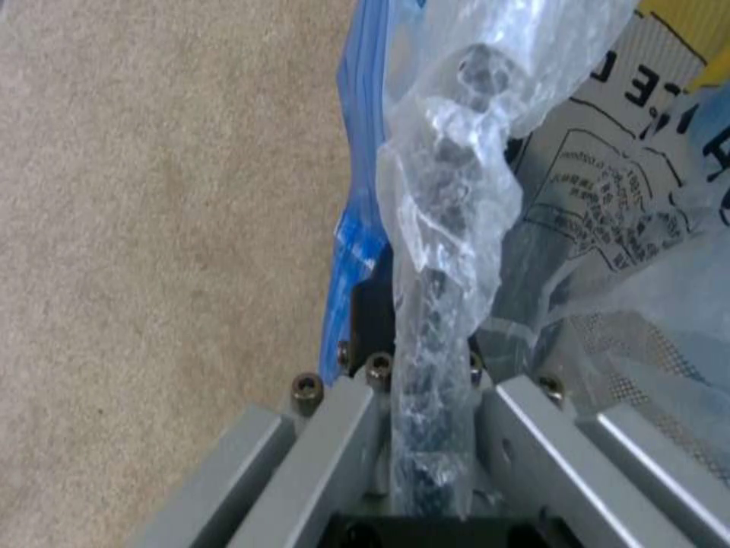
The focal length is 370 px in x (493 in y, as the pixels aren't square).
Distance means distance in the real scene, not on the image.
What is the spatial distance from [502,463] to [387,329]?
4.8 cm

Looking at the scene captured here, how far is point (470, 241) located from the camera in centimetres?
8.7

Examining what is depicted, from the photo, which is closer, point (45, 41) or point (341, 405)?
point (341, 405)

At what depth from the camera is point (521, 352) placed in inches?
11.11

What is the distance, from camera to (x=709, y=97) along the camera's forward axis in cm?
18.2

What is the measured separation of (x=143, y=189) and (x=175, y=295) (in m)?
0.088

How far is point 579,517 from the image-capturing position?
0.068 metres

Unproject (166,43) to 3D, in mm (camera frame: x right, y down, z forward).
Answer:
(-202, -178, 374)

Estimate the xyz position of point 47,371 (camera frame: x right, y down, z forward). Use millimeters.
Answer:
(-327, 73, 378)

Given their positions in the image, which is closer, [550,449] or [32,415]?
[550,449]

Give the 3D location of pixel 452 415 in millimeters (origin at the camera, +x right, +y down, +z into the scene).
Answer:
(21, 25, 89)

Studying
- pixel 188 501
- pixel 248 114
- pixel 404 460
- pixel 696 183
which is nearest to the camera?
pixel 188 501

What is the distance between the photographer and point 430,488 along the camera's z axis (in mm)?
88

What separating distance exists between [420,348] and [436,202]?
2.6 cm

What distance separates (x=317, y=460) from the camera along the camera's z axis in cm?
7.6

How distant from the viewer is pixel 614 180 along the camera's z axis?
22.8cm

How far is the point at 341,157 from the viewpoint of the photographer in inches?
14.43

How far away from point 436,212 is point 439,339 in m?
0.023

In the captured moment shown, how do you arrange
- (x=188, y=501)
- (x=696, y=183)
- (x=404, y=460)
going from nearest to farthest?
(x=188, y=501)
(x=404, y=460)
(x=696, y=183)

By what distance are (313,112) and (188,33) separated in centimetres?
14.2

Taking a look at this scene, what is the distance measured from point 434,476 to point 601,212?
0.721ft

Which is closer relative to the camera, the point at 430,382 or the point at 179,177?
the point at 430,382

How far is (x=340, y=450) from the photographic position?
0.255 feet
